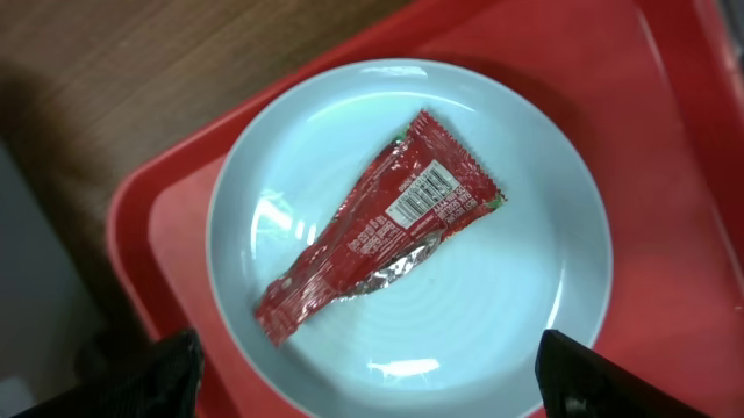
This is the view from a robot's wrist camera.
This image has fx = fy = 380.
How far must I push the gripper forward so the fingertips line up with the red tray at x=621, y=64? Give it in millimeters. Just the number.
97
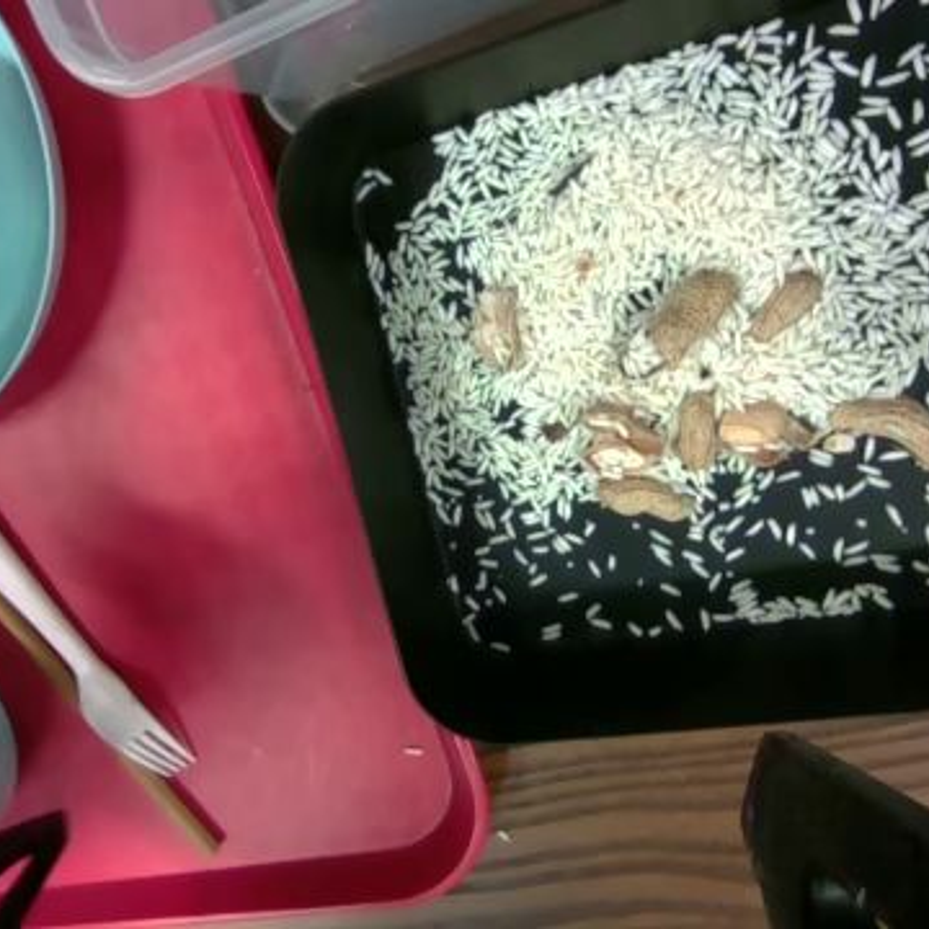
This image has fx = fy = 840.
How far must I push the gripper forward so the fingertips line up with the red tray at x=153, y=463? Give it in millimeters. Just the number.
201
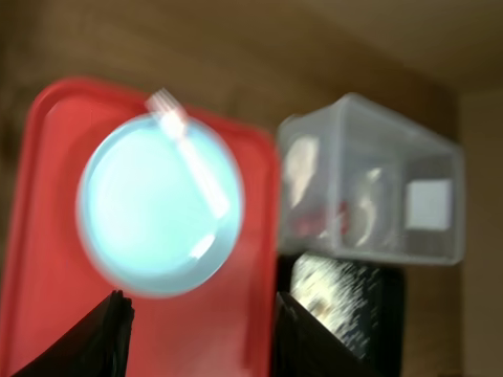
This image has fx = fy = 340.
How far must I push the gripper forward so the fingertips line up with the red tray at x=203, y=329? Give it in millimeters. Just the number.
206
